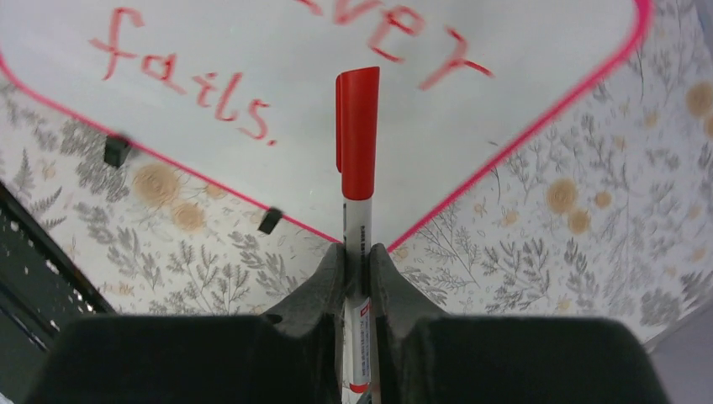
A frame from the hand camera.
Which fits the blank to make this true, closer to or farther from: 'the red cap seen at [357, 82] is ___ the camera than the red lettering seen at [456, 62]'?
Closer to.

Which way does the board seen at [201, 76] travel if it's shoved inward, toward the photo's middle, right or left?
Right.

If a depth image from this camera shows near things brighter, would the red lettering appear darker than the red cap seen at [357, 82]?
Yes.

